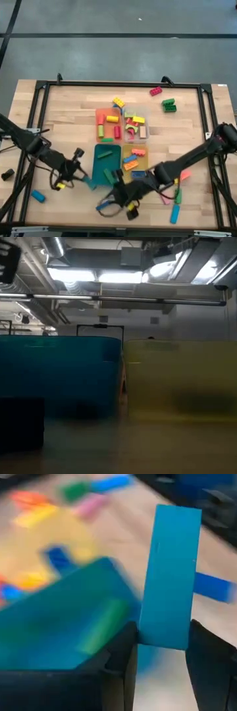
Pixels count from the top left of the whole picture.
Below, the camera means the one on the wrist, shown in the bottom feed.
Looking at the picture, what's the actual width of the blue bar at pixel (170, 578)? Answer in a sentence. I'd estimate 2.2 cm.
Need the blue bar at pixel (170, 578)'s length. Tell me briefly. Estimated 6.7 cm.
Along the viewing direction, how far away is the blue bar at pixel (170, 578)? Answer in a sentence. The blue bar at pixel (170, 578) sits about 9.8 cm away.
